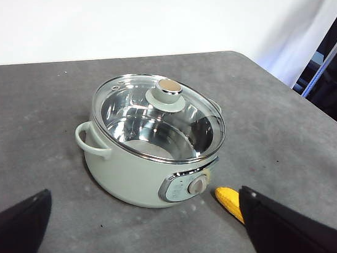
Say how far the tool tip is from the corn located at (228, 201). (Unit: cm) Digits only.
43.2
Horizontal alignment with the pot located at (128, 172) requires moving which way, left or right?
left
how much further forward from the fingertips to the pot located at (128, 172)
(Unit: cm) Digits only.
27.1
